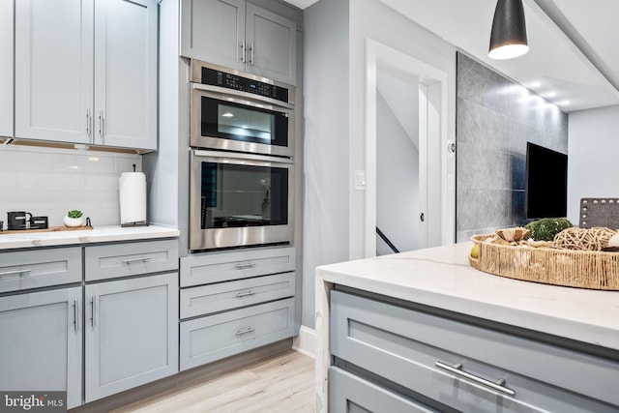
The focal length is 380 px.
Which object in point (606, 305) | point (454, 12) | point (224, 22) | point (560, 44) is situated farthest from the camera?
point (560, 44)

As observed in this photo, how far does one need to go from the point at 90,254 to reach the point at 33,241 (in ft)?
0.80

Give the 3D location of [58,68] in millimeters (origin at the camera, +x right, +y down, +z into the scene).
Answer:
(-1335, -735, 2027)

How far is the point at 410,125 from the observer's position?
13.9ft

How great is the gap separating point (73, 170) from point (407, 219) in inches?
129

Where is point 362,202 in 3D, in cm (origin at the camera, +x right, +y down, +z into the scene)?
(34, -3, 249)

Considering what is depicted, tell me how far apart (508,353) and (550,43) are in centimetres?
357

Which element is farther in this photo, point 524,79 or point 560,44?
point 524,79

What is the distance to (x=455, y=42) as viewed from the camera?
3268mm

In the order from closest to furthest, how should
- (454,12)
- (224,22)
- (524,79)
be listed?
1. (224,22)
2. (454,12)
3. (524,79)

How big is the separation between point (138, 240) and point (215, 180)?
0.55 meters

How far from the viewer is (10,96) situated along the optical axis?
6.22 feet

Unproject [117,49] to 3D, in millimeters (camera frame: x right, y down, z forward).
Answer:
(-1122, -916, 2229)

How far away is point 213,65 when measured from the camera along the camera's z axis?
7.48 ft

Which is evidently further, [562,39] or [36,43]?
[562,39]

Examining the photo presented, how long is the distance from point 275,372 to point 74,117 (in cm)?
188

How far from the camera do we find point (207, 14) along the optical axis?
7.39 ft

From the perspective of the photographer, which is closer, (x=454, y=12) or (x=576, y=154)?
(x=454, y=12)

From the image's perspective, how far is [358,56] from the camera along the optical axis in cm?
246

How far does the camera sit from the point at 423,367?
0.82 m

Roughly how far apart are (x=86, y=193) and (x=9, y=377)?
1126mm

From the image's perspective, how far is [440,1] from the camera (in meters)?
2.62

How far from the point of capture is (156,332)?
2066mm
